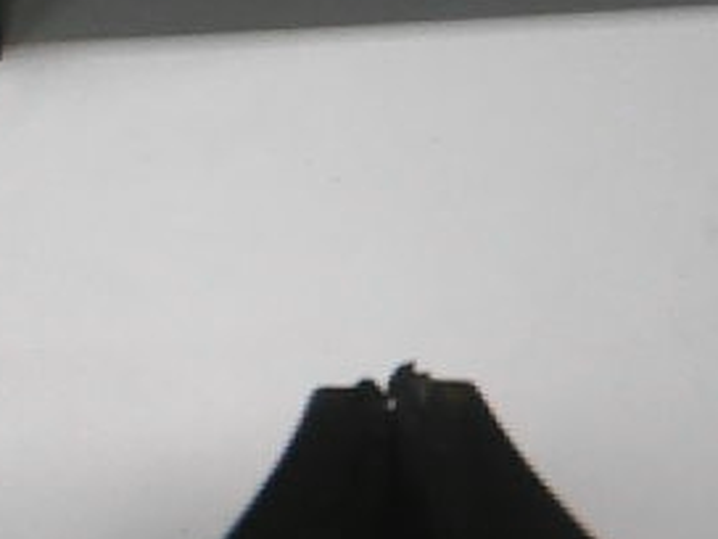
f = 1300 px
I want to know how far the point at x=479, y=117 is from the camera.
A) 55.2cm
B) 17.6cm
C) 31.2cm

C

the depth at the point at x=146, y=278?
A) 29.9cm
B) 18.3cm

A

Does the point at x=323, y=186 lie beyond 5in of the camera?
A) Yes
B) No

A

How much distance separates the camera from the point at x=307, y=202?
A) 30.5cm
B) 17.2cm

A

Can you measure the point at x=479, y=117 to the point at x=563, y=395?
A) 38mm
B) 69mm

B

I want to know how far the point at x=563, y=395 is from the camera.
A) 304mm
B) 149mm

A

